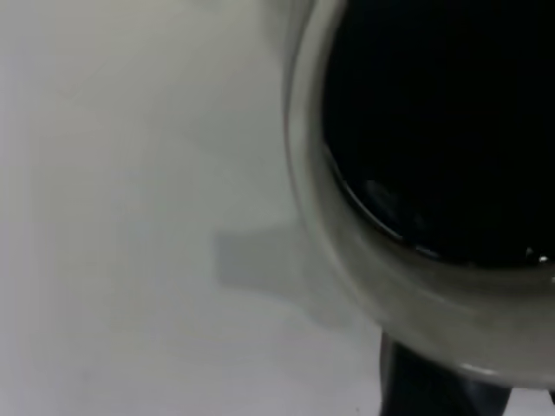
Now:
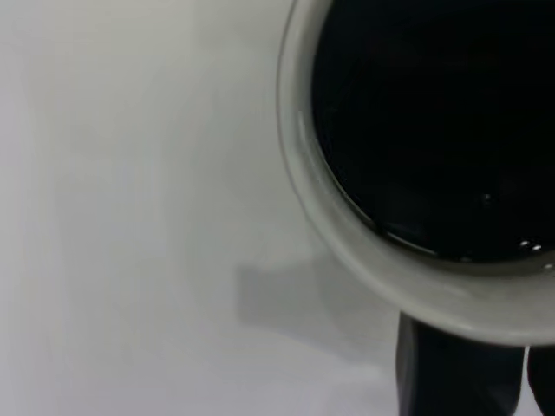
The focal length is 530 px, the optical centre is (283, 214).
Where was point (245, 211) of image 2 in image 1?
out of view
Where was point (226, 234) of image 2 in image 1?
out of view
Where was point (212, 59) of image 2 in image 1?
out of view
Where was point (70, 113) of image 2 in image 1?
out of view
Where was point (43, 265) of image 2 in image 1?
out of view
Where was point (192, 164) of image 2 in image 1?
out of view
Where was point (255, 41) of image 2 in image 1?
out of view
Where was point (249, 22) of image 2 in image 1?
out of view
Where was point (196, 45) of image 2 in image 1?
out of view
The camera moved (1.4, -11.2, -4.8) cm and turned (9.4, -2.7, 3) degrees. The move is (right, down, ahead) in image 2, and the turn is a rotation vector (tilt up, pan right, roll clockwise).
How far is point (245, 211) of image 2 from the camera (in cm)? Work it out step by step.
Same point in image 1: out of view, so can't triangulate
Estimated depth ≈ 21.0 cm
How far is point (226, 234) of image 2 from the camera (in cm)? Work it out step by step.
Same point in image 1: out of view, so can't triangulate
Estimated depth ≈ 21.5 cm
